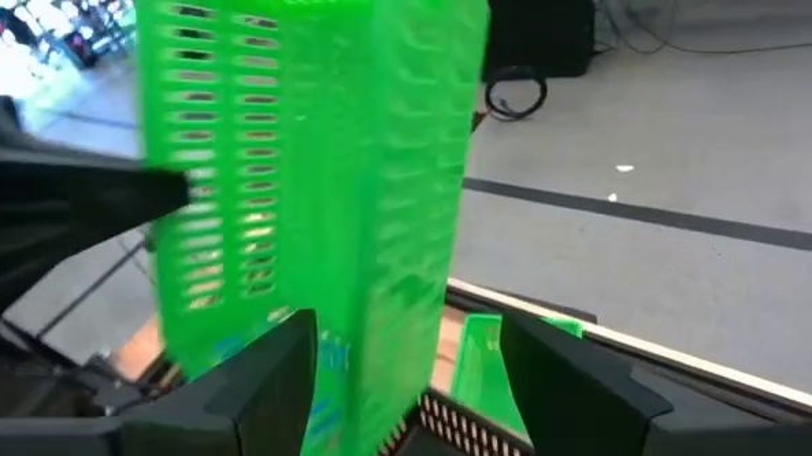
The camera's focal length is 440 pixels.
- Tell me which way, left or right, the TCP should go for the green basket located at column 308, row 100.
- Left.
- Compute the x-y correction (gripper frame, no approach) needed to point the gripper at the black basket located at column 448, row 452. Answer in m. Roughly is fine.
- Right: 0.04m; down: 0.19m.
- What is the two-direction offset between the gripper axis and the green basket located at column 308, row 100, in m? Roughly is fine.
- Left: 0.04m; up: 0.05m.
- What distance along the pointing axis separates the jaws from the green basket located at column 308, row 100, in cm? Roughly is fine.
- 11cm.
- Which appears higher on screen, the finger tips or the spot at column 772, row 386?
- The finger tips.
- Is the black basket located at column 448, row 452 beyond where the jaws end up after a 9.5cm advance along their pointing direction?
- Yes.
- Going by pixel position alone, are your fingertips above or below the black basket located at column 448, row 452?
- Above.
